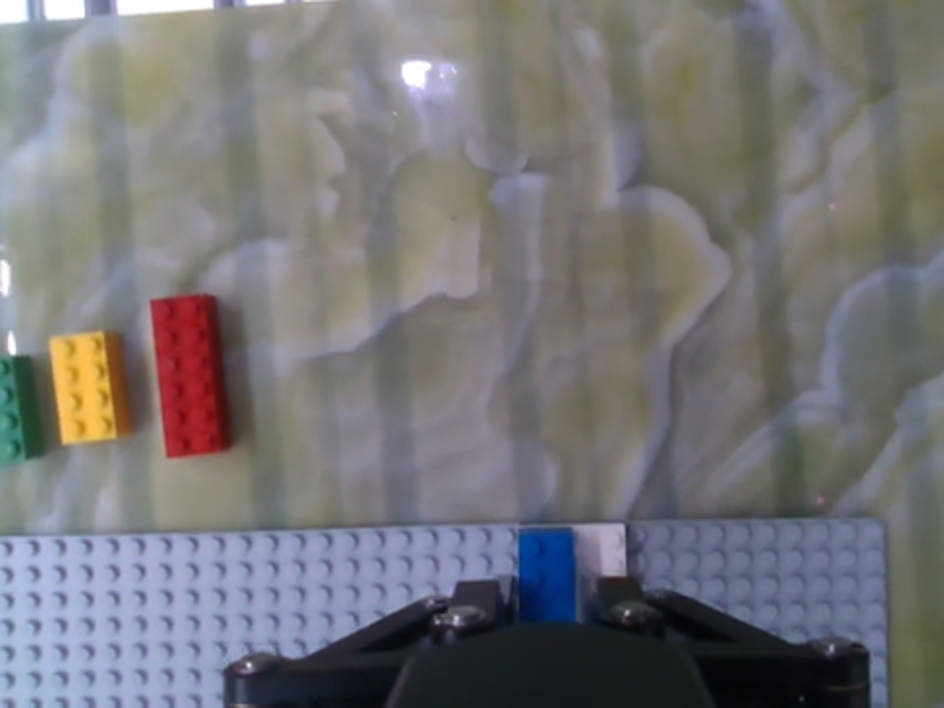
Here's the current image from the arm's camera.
* **real length of the red block near [185, 315]:** 1.8 inches
* **the blue block near [547, 559] depth value:** 10.1 inches
